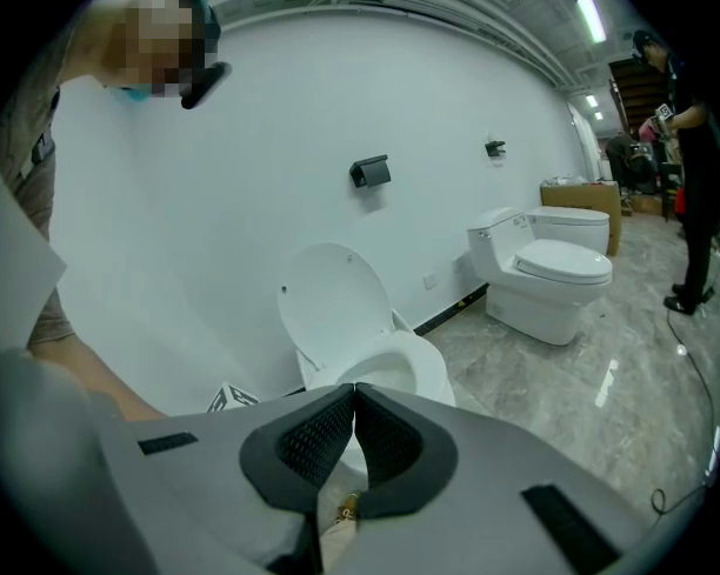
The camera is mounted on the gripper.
The estimated depth of pixel (281,308) from the camera is 570 millimetres.
Weighing the lid at (334,301) against pixel (462,154) for camera distance, the nearer is the lid at (334,301).
The distance between the lens and pixel (513,350) is 726 millimetres.
